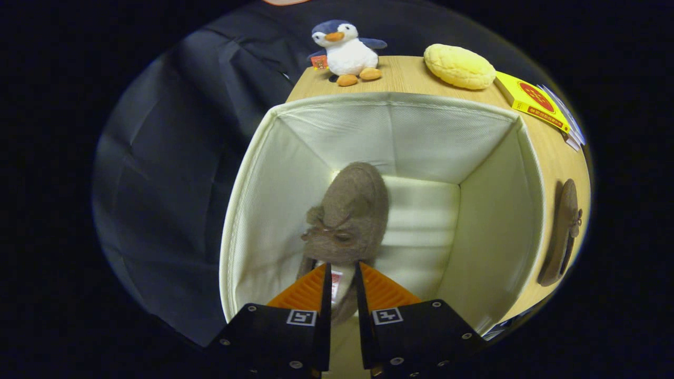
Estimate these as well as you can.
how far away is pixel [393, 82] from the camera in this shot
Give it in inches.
Around 11.7 inches.
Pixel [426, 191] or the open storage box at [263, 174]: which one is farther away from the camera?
Pixel [426, 191] is the more distant one.
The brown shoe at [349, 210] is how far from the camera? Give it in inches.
The brown shoe at [349, 210] sits about 7.3 inches away.
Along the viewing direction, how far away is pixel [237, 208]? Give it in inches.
4.5 inches.
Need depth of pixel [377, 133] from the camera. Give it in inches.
5.3 inches from the camera.
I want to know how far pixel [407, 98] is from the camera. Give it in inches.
3.4 inches, roughly.
